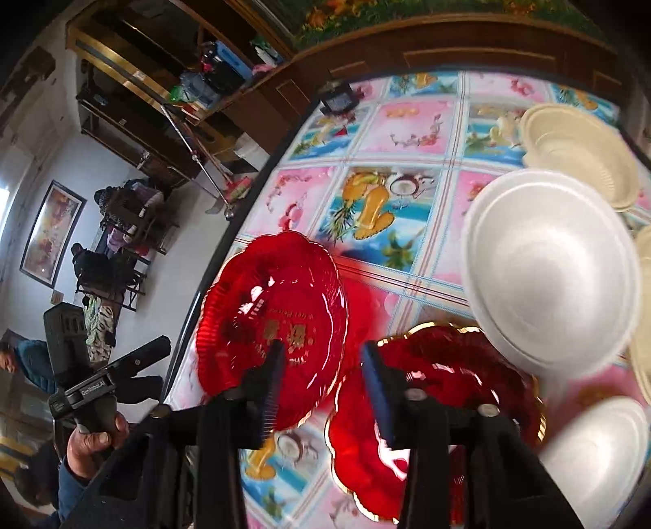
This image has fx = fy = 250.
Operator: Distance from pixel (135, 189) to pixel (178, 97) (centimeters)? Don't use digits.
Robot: two hundred centimetres
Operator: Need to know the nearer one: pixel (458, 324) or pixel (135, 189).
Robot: pixel (458, 324)
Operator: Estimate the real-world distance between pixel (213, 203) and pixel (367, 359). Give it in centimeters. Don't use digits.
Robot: two hundred sixty-four centimetres
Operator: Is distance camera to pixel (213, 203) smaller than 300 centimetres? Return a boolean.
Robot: true
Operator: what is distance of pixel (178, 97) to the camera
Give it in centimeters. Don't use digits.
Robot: one hundred twenty-one centimetres
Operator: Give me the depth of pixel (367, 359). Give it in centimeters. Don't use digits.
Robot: eleven centimetres
